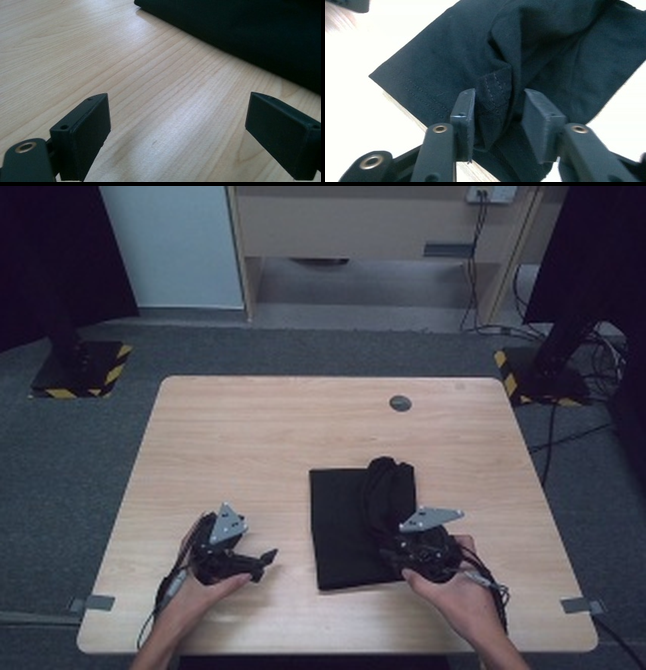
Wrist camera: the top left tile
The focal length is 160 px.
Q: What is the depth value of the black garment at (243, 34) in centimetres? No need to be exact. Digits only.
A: 15
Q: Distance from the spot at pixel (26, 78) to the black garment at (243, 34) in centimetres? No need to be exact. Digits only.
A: 21
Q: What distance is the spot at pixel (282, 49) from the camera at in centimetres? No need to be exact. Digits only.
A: 14
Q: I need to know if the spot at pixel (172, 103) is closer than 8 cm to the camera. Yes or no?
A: no
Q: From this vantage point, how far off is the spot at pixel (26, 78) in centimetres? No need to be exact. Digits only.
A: 15
